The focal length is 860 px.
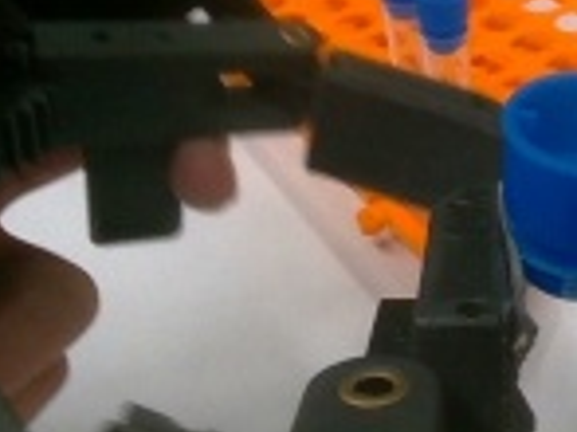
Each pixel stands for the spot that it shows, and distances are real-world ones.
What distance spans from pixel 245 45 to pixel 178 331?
187 millimetres

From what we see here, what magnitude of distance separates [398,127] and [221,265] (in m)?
0.197

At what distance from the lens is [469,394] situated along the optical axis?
67mm

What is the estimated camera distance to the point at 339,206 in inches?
13.97

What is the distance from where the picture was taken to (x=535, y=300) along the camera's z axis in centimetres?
7.5

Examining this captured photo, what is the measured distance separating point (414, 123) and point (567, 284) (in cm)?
8.7

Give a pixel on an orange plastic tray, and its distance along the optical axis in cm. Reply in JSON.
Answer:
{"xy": [575, 37], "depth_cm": 32.1}

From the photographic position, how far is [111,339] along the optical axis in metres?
0.331

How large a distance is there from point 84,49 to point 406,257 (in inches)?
7.63

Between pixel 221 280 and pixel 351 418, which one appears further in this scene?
pixel 221 280

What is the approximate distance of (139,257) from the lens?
1.191ft

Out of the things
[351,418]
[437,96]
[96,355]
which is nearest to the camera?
[351,418]

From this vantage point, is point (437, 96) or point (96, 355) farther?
point (96, 355)

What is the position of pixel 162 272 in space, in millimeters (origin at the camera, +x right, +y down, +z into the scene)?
(-46, 22, 353)

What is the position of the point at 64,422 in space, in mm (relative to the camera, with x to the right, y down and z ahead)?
(-72, 69, 308)

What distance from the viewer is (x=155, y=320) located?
33.4 centimetres

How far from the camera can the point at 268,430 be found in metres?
0.282

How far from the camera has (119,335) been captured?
33.2cm
